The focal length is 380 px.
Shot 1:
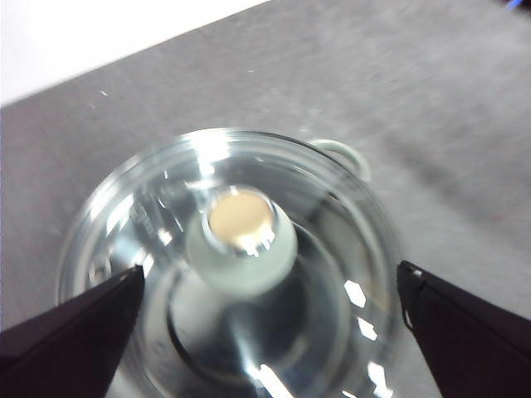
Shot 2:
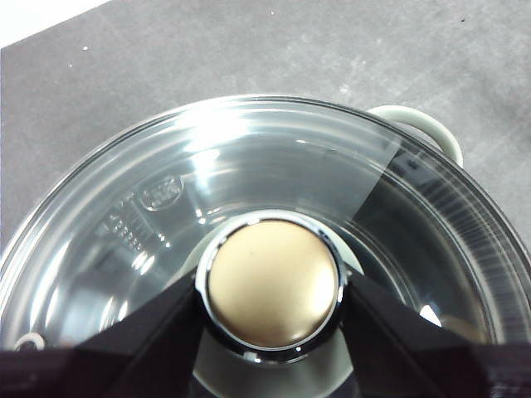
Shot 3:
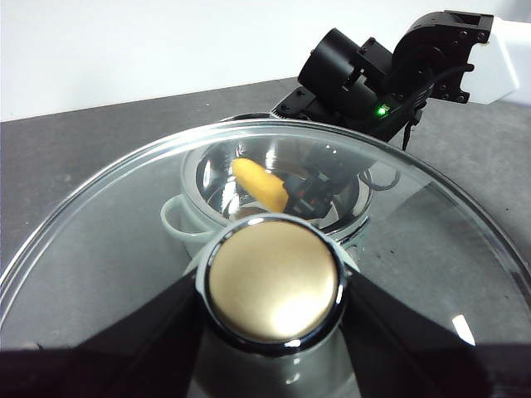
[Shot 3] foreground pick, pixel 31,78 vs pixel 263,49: pixel 31,78
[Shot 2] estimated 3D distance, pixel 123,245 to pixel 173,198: 3 cm
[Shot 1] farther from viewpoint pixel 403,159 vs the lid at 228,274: pixel 403,159
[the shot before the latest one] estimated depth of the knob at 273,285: 10 cm
